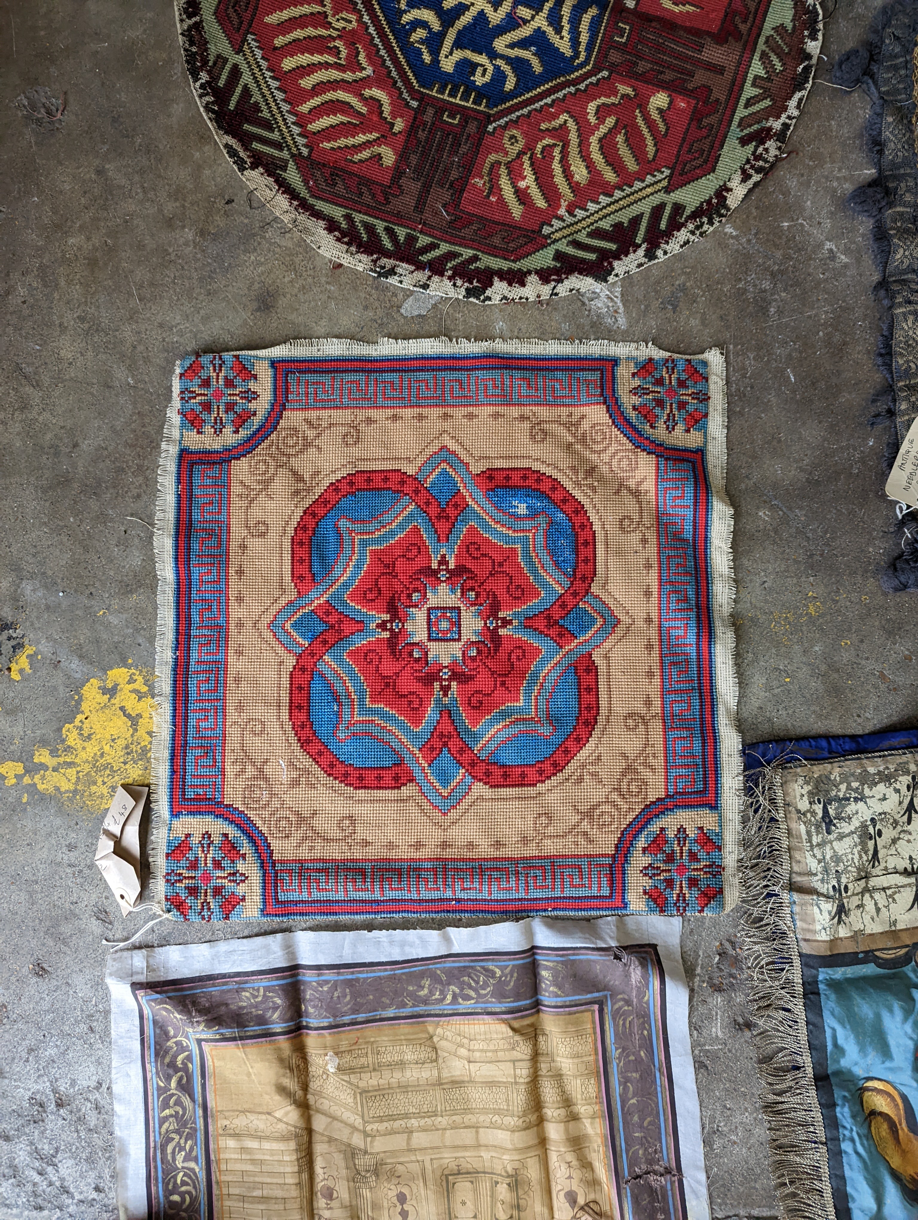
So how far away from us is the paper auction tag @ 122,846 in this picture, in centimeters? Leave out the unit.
59.7
